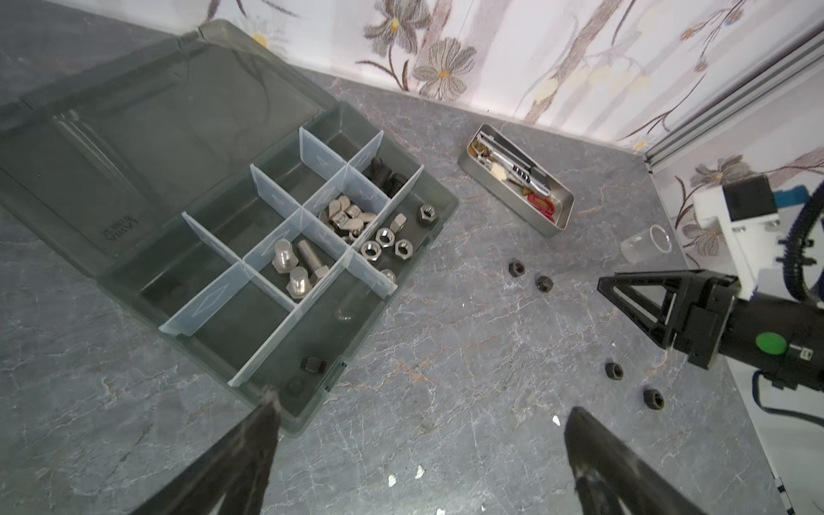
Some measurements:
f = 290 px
**Question:** Pushing the black screw at (613, 369) rightward: does that bring it nearer the image centre?
**Answer:** no

**Question:** In a per-half count of items, which half's total, left or right, does the black screw at (613, 369) add to?
**Answer:** right

